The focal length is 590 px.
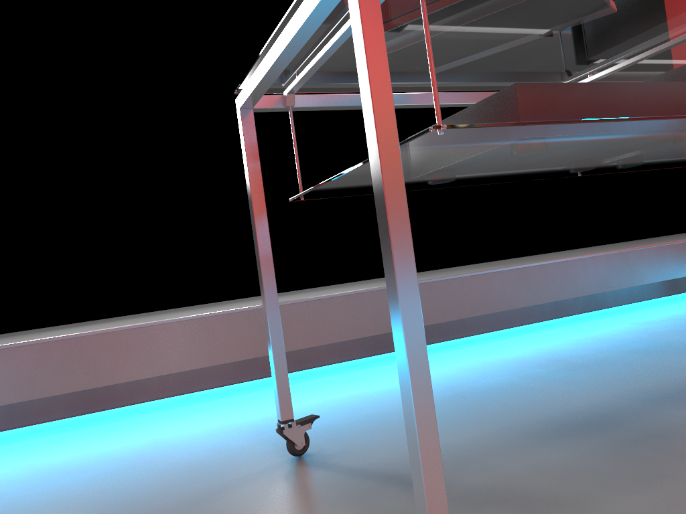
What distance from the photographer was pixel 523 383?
56.6 inches

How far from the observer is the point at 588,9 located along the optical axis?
92 centimetres

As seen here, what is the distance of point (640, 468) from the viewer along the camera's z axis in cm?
85

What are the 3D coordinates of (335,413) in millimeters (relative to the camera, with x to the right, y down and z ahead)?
(-18, 366, 1383)

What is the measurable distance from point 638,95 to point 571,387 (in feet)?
2.22

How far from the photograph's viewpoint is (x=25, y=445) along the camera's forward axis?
58.3 inches

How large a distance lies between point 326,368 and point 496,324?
2.46 feet

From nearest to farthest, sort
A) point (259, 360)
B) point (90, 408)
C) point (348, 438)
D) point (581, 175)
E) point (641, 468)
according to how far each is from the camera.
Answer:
point (641, 468)
point (348, 438)
point (581, 175)
point (90, 408)
point (259, 360)

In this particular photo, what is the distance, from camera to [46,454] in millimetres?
1368

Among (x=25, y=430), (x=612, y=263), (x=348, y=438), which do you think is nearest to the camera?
(x=348, y=438)

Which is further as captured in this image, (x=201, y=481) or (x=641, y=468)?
(x=201, y=481)

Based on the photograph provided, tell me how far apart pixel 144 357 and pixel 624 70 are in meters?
1.41

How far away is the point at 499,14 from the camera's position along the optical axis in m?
0.89

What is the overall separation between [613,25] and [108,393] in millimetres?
1626

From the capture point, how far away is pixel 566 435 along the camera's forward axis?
1.03 meters

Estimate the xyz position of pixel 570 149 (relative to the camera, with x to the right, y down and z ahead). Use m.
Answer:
(0.35, -0.17, 0.93)

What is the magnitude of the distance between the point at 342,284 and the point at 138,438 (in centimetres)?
137

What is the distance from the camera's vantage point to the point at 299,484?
0.96 metres

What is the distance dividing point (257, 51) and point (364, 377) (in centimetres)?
163

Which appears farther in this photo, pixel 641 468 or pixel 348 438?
pixel 348 438

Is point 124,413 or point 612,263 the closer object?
point 124,413

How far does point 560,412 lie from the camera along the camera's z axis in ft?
3.81

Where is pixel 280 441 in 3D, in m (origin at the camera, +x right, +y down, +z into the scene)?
(-0.13, 0.38, 1.22)
